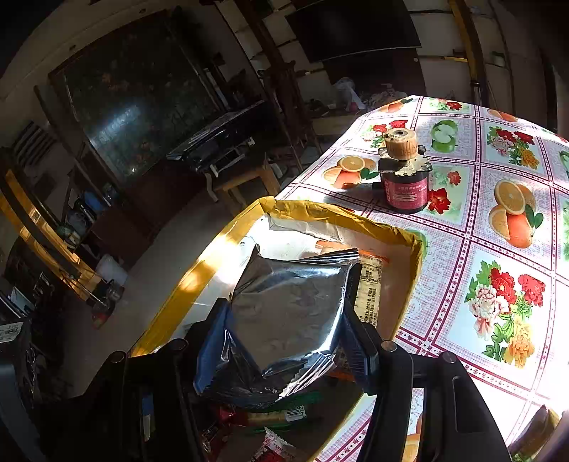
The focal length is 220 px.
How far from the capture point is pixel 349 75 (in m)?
1.720

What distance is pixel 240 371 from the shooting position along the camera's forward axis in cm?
9.2

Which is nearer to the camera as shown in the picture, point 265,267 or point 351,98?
point 265,267

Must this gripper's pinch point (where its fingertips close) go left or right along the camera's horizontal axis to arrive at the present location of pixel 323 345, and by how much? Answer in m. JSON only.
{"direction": "right", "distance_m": 0.019}

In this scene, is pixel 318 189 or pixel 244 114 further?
pixel 244 114

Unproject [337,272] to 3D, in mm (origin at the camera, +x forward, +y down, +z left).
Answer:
(119, 15, -32)

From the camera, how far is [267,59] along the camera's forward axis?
200.7 cm

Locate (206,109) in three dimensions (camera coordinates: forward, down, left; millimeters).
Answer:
(2575, -1958, 1079)

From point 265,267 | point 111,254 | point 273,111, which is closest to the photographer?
point 265,267

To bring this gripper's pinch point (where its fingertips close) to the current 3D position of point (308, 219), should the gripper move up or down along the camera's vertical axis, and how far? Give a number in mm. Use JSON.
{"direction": "up", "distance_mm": 64}

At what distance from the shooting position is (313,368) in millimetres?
91

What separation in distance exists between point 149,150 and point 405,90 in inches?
119.19

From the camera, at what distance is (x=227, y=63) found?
2.256m

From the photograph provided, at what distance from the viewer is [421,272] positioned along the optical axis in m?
0.168

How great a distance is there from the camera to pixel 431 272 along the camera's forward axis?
0.163 meters

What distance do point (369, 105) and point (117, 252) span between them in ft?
10.459

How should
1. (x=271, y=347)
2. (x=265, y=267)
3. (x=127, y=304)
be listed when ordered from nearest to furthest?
(x=271, y=347), (x=265, y=267), (x=127, y=304)

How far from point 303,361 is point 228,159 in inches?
75.05

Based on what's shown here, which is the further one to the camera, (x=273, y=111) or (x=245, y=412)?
(x=273, y=111)

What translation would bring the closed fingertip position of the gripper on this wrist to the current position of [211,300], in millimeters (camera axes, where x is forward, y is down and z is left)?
(106, 27, 81)

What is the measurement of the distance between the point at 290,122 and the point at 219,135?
51.5 cm

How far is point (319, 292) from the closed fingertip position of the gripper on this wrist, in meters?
0.028

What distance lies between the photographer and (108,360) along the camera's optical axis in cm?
5.8

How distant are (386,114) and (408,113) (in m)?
0.053

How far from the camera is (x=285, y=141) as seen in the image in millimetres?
1309

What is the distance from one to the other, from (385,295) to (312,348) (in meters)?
0.103

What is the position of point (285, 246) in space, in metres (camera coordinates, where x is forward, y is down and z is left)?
(0.250, 0.001, -0.005)
